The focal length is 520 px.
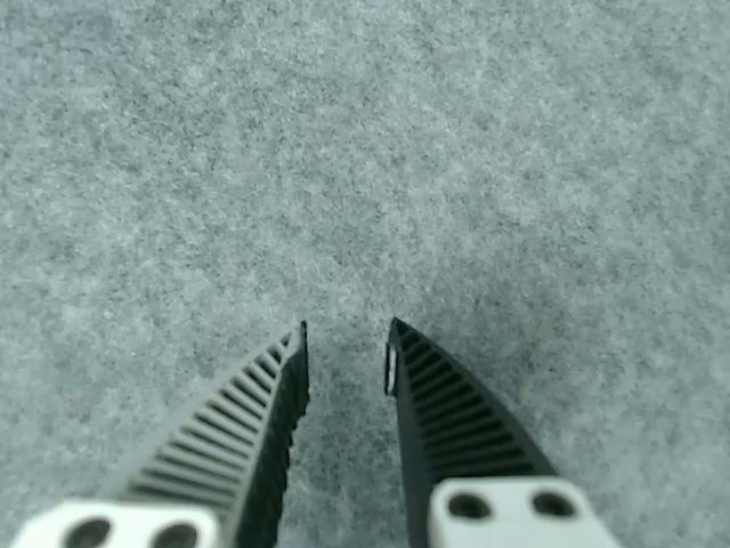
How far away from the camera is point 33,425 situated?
5.79 inches

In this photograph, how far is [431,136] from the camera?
0.163 m

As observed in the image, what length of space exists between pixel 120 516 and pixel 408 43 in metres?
0.148

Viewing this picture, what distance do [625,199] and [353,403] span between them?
110 millimetres

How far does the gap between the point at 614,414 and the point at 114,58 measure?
190 mm

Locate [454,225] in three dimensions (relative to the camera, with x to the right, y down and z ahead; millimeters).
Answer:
(30, -13, 162)

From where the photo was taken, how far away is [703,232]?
174 millimetres

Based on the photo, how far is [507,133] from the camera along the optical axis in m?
0.166

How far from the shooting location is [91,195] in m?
0.151

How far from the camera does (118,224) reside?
0.497 ft

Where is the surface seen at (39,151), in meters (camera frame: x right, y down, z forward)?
(-0.092, -0.033, 0.150)

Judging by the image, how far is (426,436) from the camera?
0.307 feet

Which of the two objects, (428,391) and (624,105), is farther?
(624,105)

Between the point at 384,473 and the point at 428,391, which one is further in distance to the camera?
the point at 384,473

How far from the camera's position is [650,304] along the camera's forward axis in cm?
17.0

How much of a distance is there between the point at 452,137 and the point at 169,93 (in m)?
0.087

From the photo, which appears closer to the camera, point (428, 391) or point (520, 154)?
point (428, 391)

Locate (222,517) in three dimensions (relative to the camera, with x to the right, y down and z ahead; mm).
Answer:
(-19, 35, 73)

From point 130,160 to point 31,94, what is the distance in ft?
0.112

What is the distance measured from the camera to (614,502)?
0.167m
